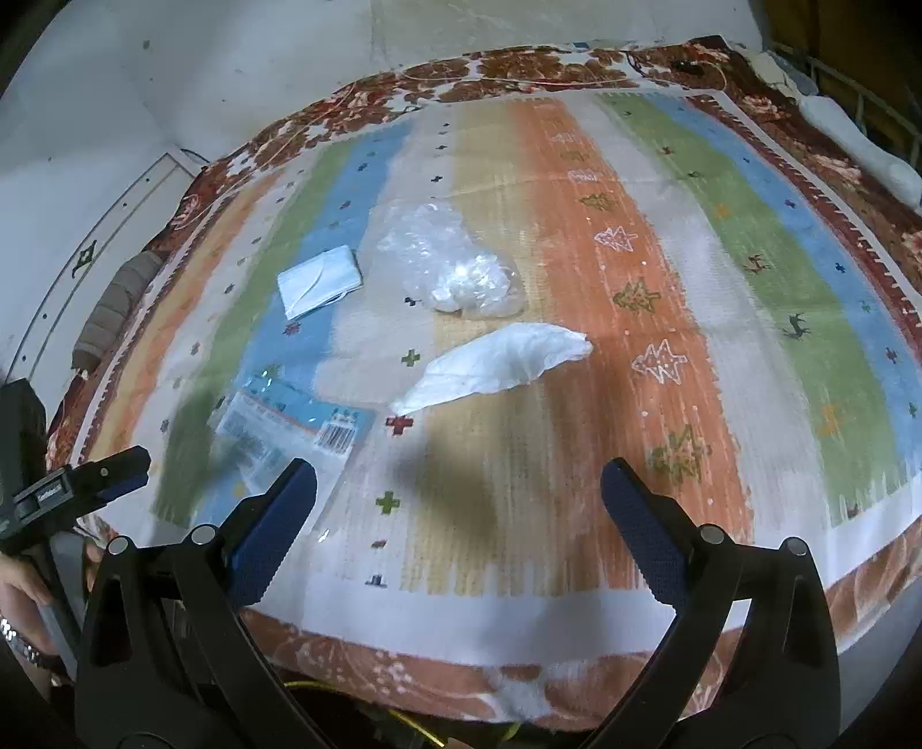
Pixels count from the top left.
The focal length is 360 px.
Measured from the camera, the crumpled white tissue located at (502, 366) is 23 cm away.
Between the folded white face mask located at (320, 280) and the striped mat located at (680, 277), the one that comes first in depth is the striped mat.
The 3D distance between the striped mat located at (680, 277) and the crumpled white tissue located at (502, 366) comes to 18 cm.
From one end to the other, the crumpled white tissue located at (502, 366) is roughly 12 cm.
